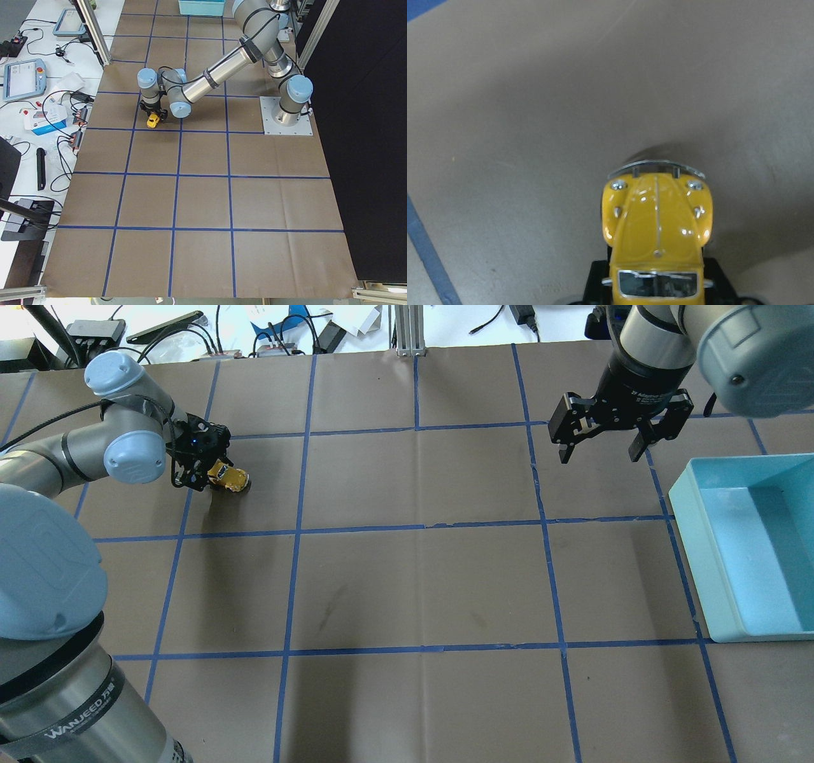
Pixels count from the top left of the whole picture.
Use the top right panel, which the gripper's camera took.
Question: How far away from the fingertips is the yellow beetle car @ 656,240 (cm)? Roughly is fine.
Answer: 5

